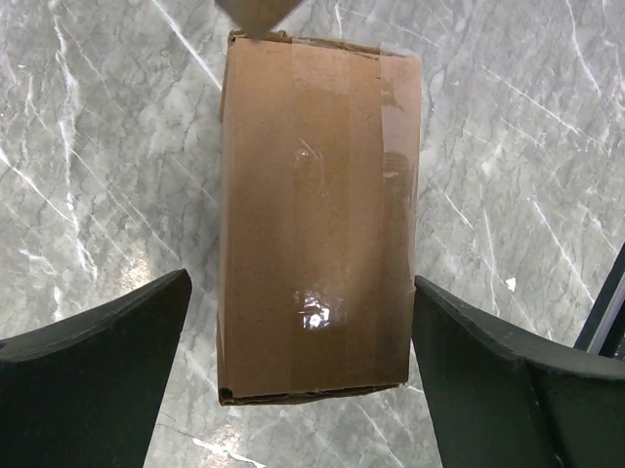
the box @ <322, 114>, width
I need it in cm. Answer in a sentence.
To fit around the box @ <322, 114>, the fingers should spread 6.1cm.
